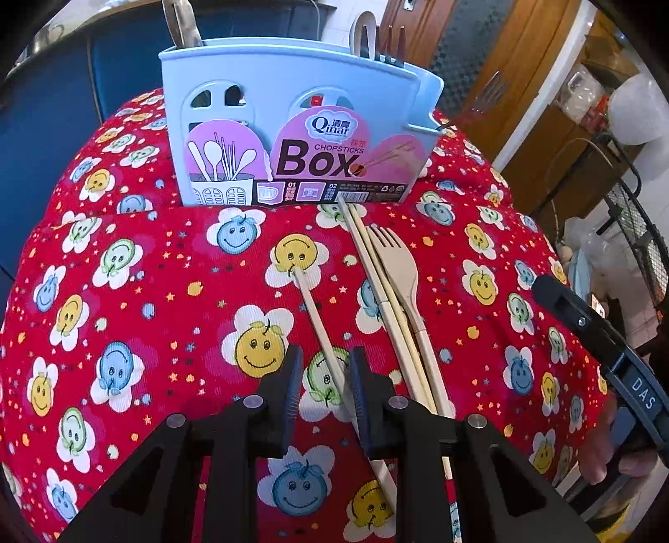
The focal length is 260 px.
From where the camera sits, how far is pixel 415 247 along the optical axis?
177 mm

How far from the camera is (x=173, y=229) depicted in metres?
0.146

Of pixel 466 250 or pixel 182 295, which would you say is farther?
pixel 466 250

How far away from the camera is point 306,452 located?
10.4 centimetres

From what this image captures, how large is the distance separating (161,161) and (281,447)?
0.240 m

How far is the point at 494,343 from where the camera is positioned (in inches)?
5.90

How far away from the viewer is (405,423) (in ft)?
0.222

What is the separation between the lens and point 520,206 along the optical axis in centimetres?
100.0

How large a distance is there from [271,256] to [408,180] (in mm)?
124

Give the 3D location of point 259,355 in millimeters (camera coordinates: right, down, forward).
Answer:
(-35, 35, 123)

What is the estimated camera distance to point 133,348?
0.107 meters

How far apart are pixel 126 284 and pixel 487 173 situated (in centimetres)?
40.7

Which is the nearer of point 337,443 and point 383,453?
point 383,453

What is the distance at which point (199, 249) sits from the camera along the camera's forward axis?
0.144m

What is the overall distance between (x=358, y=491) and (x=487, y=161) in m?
0.428

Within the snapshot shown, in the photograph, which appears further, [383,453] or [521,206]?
[521,206]

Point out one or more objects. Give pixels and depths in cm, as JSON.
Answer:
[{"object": "beige fork", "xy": [397, 267], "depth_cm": 15.8}, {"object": "single beige chopstick", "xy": [317, 317], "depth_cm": 13.6}]

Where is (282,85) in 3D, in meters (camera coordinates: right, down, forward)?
(-0.024, -0.103, 0.101)
